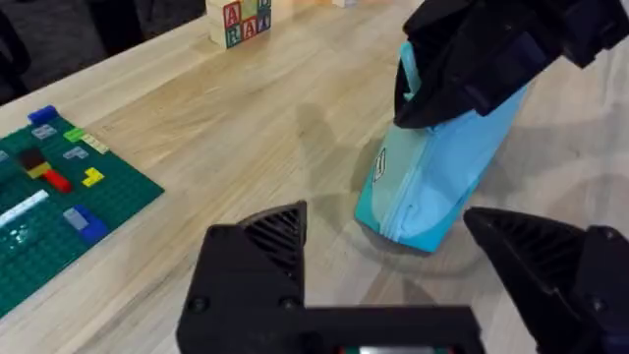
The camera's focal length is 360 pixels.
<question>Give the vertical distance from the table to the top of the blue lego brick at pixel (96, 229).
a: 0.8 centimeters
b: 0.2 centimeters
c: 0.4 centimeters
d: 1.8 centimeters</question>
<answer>d</answer>
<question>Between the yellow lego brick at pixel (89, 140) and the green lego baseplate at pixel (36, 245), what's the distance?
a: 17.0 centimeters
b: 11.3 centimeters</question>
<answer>b</answer>
